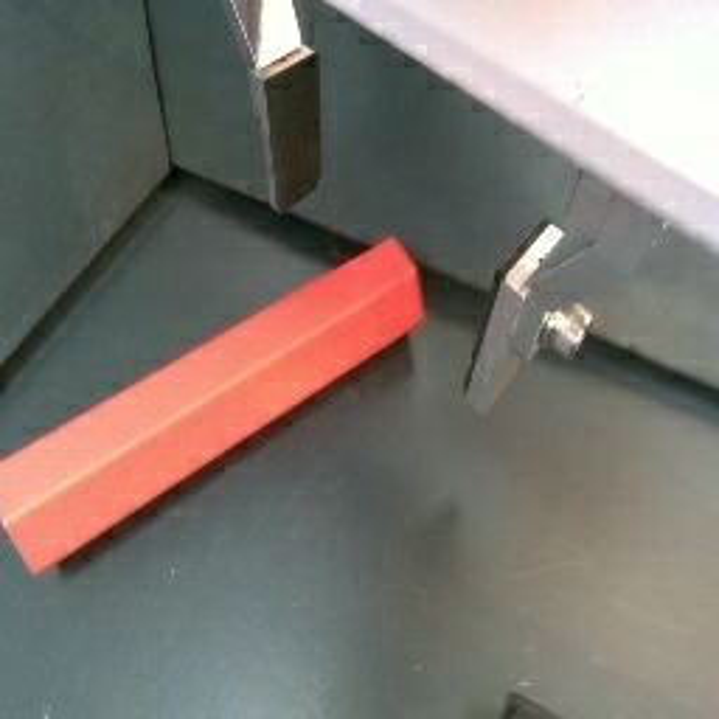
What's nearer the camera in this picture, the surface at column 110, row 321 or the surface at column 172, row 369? surface at column 172, row 369
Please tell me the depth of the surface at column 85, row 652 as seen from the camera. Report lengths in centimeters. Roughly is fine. 14
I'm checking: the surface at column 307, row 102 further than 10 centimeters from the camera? Yes.
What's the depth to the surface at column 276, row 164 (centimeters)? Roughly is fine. 16
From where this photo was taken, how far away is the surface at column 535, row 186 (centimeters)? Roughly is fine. 18
